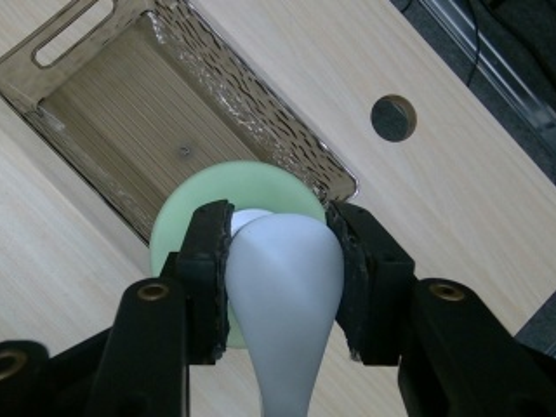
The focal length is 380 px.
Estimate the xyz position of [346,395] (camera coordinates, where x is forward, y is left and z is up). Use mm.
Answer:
(371, -66, -181)

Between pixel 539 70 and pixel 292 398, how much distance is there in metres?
1.385

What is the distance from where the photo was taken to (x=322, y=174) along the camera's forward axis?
0.349 meters

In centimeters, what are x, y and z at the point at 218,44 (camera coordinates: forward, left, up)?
(30.3, 4.9, 13.3)

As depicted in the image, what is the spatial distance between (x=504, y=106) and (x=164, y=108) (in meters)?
1.106

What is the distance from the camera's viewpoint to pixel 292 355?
8.6cm

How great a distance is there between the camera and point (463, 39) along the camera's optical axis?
112.2 cm

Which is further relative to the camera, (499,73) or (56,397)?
(499,73)

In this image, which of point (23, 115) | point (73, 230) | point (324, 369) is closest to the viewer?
point (23, 115)

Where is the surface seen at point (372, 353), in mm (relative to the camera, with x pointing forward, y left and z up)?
(84, -20, -32)

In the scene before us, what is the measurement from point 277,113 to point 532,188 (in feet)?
0.956

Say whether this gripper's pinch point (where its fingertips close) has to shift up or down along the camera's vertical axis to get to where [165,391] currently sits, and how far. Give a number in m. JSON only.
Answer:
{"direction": "down", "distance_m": 0.018}

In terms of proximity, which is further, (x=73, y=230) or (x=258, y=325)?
(x=73, y=230)

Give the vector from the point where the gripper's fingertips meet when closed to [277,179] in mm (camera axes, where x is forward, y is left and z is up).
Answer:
(54, 0, 19)

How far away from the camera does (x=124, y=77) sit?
0.352 m

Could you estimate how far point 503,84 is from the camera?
1.138 metres

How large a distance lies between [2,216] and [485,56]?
1.250 m

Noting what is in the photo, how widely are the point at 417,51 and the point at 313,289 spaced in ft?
1.286

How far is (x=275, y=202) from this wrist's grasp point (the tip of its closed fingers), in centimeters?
5.4

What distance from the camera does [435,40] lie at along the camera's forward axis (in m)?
1.111

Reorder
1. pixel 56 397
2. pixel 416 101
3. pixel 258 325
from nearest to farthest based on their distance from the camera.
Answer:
pixel 56 397 < pixel 258 325 < pixel 416 101

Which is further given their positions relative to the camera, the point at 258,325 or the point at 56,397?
the point at 258,325

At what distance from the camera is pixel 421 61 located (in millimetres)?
408

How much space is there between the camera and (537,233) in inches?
16.43

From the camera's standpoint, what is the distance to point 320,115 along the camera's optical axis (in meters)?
0.384

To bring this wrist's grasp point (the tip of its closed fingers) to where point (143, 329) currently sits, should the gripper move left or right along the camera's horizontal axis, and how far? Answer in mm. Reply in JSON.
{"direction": "left", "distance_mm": 21}

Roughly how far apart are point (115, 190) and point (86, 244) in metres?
0.057
